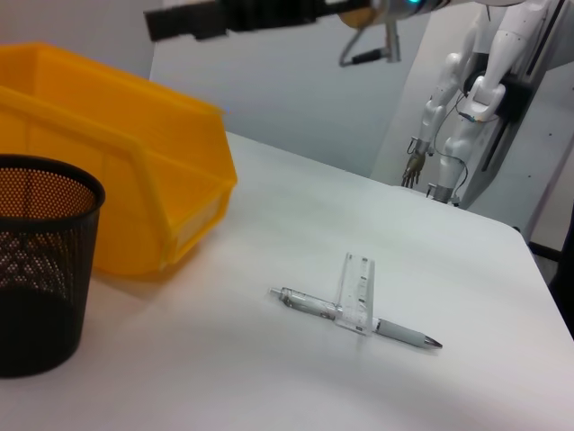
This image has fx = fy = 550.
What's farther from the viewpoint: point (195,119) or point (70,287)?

Point (195,119).

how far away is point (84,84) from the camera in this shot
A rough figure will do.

Around 0.50 m.

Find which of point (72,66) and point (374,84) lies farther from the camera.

Point (374,84).

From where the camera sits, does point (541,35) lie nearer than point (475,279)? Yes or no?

No.

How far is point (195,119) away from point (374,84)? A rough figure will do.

Around 0.48 m.

